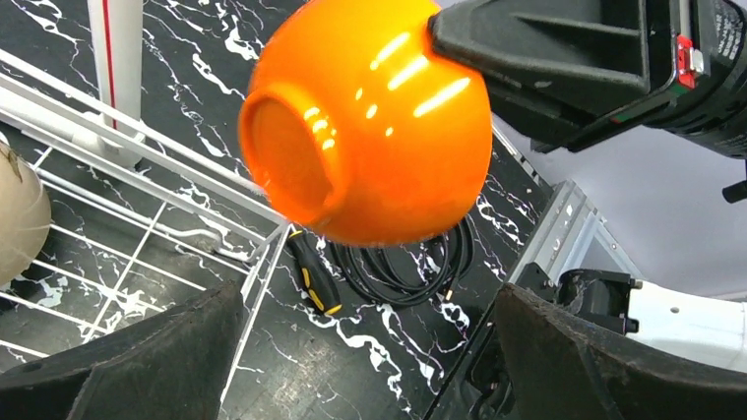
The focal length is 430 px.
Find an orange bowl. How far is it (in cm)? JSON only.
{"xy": [365, 125], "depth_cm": 14.4}
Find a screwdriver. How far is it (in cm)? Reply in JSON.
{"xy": [319, 284], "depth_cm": 39.6}
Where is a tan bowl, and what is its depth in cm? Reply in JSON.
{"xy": [6, 199], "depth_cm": 24.0}
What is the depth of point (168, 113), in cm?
39.7
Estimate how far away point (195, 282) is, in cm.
36.5
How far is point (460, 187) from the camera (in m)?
0.164
